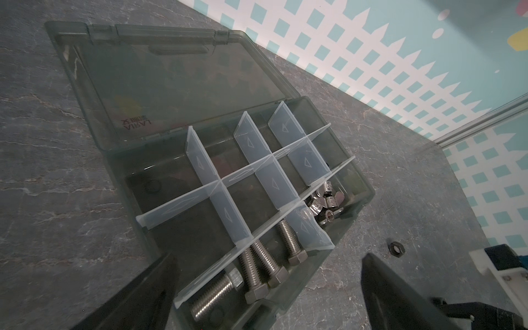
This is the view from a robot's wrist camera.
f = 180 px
Of the organiser box @ [315, 227] and the lone black nut @ [395, 247], the one closer to the gripper's fingertips is the organiser box.
